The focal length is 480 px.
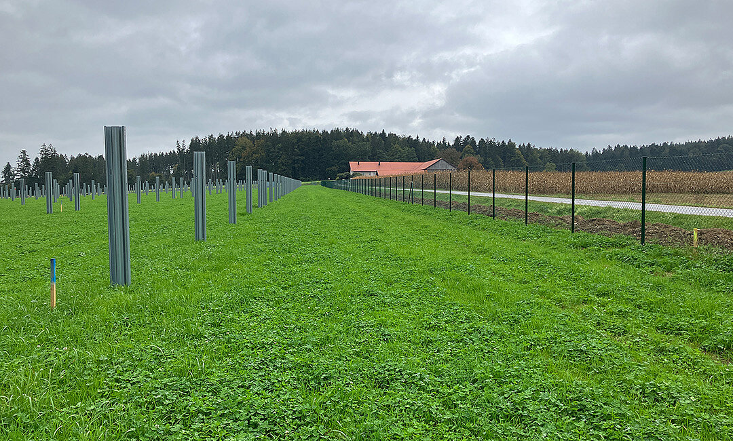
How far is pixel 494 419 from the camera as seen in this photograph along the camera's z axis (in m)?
3.26

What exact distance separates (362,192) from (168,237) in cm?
3607

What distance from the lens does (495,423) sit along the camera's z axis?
320 cm

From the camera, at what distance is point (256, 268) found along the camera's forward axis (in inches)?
332

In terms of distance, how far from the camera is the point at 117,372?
3.97 meters

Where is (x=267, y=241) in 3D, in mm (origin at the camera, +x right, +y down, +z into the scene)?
(-2496, 520, 12008)

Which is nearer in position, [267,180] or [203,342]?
[203,342]

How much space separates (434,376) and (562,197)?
27.9 metres

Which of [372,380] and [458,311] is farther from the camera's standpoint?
[458,311]

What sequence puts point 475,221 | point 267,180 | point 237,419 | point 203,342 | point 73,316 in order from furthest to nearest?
point 267,180 > point 475,221 > point 73,316 > point 203,342 > point 237,419

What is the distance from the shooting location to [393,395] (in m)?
3.58

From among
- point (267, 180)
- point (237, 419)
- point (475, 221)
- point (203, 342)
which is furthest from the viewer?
point (267, 180)

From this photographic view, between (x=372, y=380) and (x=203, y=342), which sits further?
(x=203, y=342)

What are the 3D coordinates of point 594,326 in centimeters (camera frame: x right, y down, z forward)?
(251, 116, 525)

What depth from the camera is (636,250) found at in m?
9.44

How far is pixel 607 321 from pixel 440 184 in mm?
50325

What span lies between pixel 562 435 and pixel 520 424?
0.86 ft

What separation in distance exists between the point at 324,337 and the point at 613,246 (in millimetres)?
7894

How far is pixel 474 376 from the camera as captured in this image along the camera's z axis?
3877 millimetres

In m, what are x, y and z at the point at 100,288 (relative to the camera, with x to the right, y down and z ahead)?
(-3.77, 0.96, 6.76)

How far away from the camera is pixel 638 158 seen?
437 inches

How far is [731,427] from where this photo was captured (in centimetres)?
317

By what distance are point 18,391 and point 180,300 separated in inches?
102
